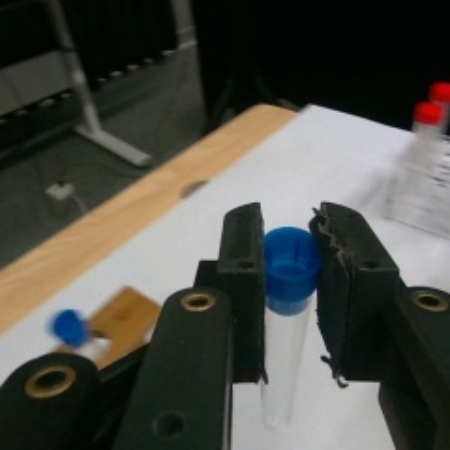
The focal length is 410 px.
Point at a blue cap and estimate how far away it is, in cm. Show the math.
Position in the image: (291, 248)
Edges: (292, 227), (292, 314)
Apparent span = 314 - 227 = 87 px
True span ~ 2.1 cm
Distance from the camera = focal length * true span / apparent span = 410 * 2.1 / 87 = 9.9 cm
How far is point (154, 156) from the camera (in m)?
1.672
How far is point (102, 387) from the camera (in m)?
0.061
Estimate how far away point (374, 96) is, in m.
1.178
